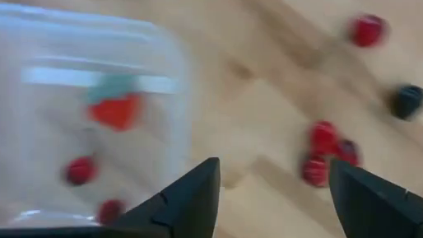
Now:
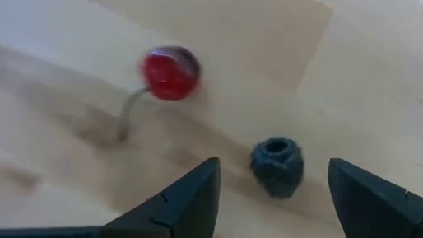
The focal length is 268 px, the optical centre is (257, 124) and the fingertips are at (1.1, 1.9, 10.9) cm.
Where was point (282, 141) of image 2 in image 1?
[416, 87]
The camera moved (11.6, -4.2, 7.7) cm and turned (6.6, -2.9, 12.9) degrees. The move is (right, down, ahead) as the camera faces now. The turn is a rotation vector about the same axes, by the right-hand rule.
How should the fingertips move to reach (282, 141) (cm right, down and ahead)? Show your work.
Match in image 1: (416, 87)
Lens distortion: small
Without the rotation = (416, 87) rotated by (-6.6, 2.9, -12.9) degrees = (423, 81)
Disparity in x = 423 − 282 = 141 px
Pixels from centre = 423 − 257 = 166 px
Depth = (focal length × move right − pixels from centre × move ahead) / disparity = (268 × 11.6 − 166 × 7.7) / 141 = (3108.8 − 1278.2) / 141 = 1830.6 / 141 = 13.0 cm
Right of the camera = (x − centre x) × depth / focal length = (282 − 257) × 13.0 / 268 = 1.2 cm
Down from the camera = (y − centre y) × depth / focal length = (141 − 124) × 13.0 / 268 = 0.8 cm
From the fingertips = (right, down, depth) − fingertips = (1.2, 0.8, 13.0) − (1.1, 1.9, 10.9) = (0.1, -1.1, 2.1) cm
Between the fingers? no
